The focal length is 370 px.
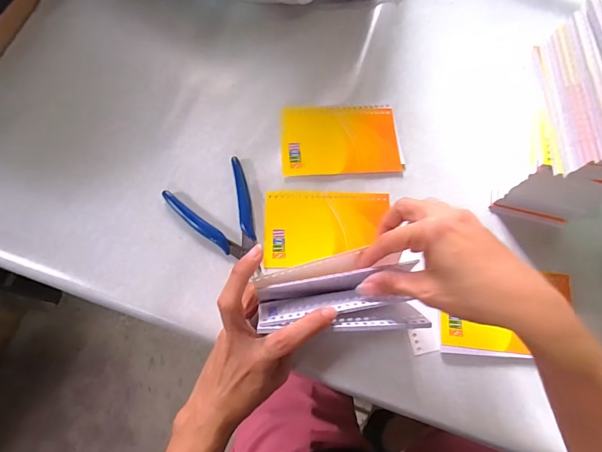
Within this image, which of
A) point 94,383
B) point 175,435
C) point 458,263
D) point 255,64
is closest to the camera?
point 458,263

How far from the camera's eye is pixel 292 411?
0.460 metres

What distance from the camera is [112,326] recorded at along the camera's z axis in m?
1.039

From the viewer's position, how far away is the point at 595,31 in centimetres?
26.5

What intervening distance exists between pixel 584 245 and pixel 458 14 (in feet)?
1.055

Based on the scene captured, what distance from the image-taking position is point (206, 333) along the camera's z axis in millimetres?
345

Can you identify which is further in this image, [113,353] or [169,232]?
[113,353]

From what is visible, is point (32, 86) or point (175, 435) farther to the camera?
point (32, 86)

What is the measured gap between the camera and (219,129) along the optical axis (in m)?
0.411

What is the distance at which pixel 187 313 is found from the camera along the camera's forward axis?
1.129 ft

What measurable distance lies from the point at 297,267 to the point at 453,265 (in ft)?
0.382

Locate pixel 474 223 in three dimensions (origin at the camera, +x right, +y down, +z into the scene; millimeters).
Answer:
(116, -2, 243)

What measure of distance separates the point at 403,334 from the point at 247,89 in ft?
1.038

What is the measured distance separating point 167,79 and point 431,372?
41.4 centimetres

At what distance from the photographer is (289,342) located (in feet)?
0.847

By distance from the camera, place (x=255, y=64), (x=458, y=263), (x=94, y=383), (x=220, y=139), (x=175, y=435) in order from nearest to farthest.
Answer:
(x=458, y=263), (x=175, y=435), (x=220, y=139), (x=255, y=64), (x=94, y=383)

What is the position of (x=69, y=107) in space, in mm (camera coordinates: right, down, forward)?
(-255, -132, 417)

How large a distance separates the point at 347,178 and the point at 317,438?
30.8 centimetres

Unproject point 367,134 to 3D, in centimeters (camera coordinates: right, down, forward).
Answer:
(7.3, -10.0, 40.2)

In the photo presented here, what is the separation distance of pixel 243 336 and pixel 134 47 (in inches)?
14.53

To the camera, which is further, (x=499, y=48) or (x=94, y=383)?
(x=94, y=383)

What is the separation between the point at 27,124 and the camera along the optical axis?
1.353ft

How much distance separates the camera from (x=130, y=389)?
40.18 inches
